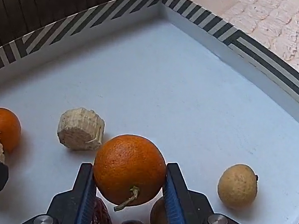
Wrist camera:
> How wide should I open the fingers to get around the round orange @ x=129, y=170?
31 millimeters
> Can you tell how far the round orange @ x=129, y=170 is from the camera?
102 millimeters
